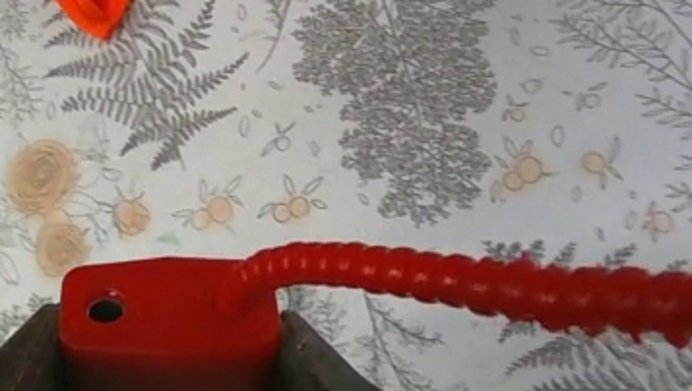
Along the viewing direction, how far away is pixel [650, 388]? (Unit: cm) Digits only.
33.3

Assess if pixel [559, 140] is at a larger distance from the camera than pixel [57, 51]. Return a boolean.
False

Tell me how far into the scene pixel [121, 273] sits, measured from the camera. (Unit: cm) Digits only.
12.8

